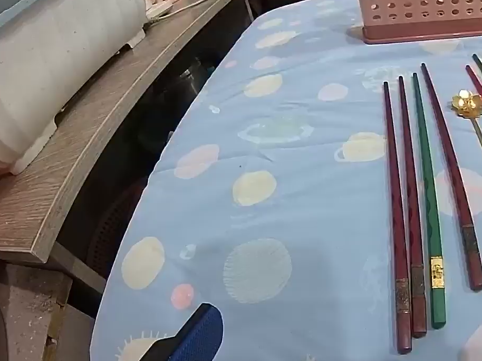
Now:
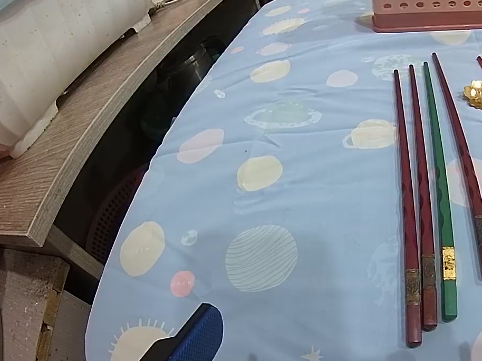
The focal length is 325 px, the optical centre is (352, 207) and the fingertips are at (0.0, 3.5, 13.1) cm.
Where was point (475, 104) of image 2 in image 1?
[463, 113]
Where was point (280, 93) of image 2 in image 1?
[273, 107]
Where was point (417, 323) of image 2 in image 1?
[407, 331]
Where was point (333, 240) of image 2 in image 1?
[326, 252]
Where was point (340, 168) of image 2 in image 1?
[332, 181]
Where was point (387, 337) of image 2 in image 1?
[380, 344]
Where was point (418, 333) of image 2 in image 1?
[409, 340]
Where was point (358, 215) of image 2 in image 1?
[349, 227]
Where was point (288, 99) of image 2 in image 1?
[281, 113]
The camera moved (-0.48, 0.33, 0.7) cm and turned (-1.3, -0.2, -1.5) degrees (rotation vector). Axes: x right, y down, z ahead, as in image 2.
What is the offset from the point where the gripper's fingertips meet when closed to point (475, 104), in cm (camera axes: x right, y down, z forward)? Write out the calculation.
Same point in image 1: (463, 113)
Lens distortion: too large to triangulate
Estimated depth: about 24.0 cm
Right of the camera: about 9.9 cm
Down from the camera: about -8.4 cm
From the fingertips = (right, down, depth) - fingertips = (9.9, -8.4, 24.0) - (0.0, 3.5, 13.1) = (9.9, -11.9, 10.9) cm
Between the fingers? no
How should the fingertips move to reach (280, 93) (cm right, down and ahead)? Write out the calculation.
Same point in image 1: (273, 107)
Lens distortion: small
Without the rotation = (273, 107) rotated by (1.3, 0.2, 1.5) degrees = (276, 97)
Disparity in x = 276 - 280 = -4 px, too small to triangulate
Estimated depth: about 29.2 cm
Right of the camera: about -6.9 cm
Down from the camera: about -11.0 cm
From the fingertips = (right, down, depth) - fingertips = (-6.9, -11.0, 29.2) - (0.0, 3.5, 13.1) = (-6.9, -14.5, 16.1) cm
Between the fingers? no
